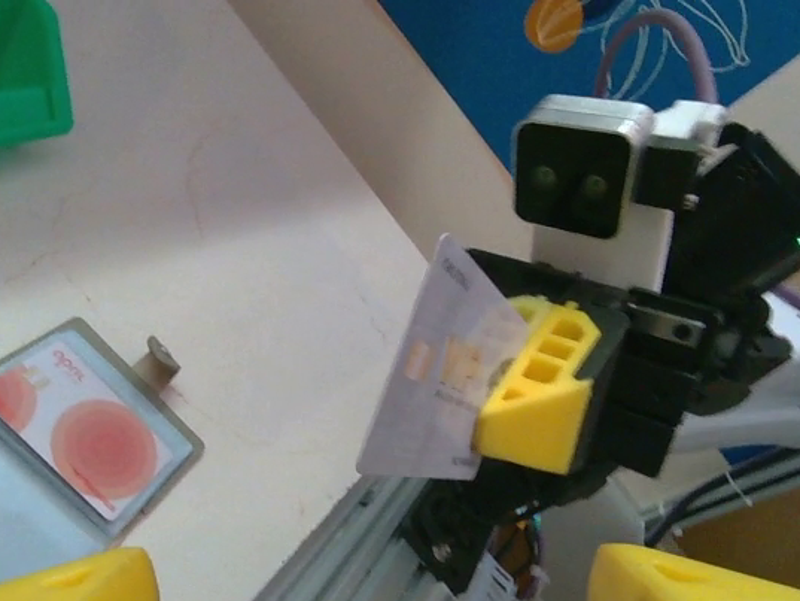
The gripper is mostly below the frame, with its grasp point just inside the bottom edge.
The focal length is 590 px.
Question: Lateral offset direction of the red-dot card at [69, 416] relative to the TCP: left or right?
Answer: Left for the red-dot card at [69, 416].

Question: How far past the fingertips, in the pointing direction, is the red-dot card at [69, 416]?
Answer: 17.5 cm more.

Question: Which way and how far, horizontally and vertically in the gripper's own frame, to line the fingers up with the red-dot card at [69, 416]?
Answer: It's 14.7 cm to the left and 7.8 cm down in the gripper's frame.

